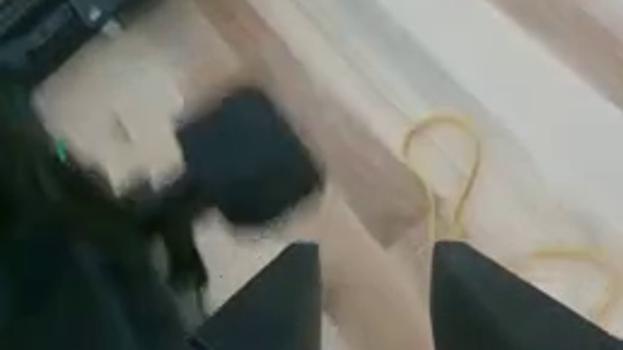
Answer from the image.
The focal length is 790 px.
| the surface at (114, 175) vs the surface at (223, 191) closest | surface at (223, 191) |
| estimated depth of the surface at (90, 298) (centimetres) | 21.6 |
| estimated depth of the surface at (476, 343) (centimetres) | 8.7 |
